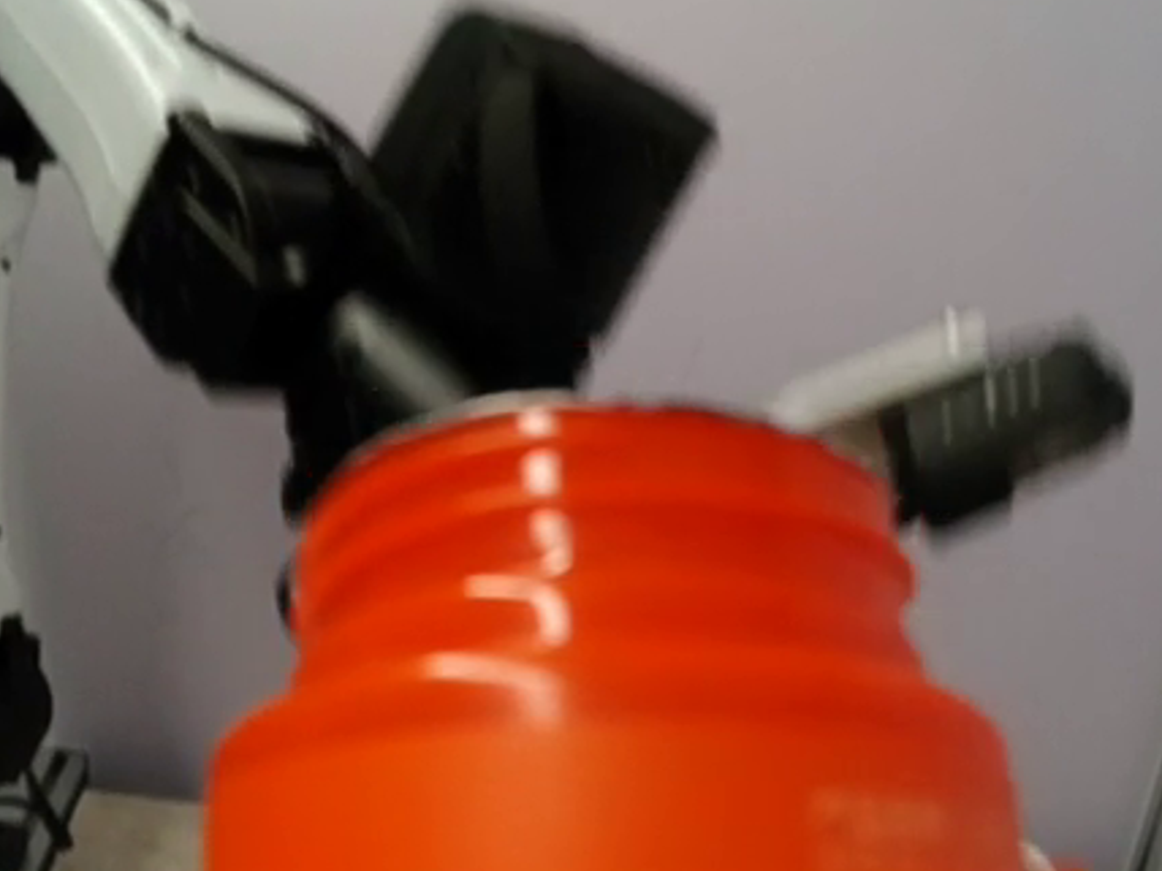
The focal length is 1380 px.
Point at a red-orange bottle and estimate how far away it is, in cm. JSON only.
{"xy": [612, 847], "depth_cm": 6.1}
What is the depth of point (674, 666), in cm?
6.6
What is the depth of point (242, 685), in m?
0.81
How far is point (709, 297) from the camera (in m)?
0.81
